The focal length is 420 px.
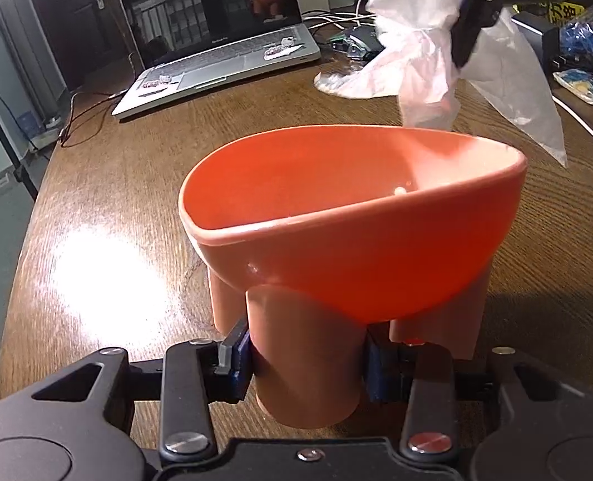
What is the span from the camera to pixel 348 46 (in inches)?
20.86

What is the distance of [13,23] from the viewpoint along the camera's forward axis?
9.037 feet

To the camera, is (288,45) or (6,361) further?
(288,45)

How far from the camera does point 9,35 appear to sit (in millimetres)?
2681

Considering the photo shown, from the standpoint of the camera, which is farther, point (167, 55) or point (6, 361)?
point (167, 55)

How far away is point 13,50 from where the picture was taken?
2.750 m

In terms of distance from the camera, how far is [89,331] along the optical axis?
0.266m

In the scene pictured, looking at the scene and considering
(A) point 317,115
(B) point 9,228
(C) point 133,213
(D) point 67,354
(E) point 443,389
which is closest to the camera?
(E) point 443,389

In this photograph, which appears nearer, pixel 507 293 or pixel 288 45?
pixel 507 293

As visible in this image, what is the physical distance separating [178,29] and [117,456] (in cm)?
78.9

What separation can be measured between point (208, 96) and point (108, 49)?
401.2 cm

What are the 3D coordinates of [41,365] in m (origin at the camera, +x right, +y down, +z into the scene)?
(-0.184, 0.092, 0.251)

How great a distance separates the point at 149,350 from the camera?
0.242 m

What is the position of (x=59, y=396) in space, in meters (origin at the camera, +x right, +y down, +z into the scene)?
(-0.051, 0.034, 0.075)

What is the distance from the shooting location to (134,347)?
9.67 inches

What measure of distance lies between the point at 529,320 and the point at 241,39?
0.697 m

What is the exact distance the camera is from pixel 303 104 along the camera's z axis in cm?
45.1

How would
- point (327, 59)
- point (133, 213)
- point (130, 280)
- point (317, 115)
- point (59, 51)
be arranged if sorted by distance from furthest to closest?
1. point (59, 51)
2. point (327, 59)
3. point (317, 115)
4. point (133, 213)
5. point (130, 280)

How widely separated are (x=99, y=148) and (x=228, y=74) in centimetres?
21.1

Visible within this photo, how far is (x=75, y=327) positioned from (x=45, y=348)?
0.031m

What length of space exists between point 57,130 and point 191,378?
10.887 feet

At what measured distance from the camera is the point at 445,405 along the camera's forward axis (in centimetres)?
7.1

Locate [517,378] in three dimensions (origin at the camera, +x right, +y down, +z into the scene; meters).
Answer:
(0.047, 0.030, 0.076)
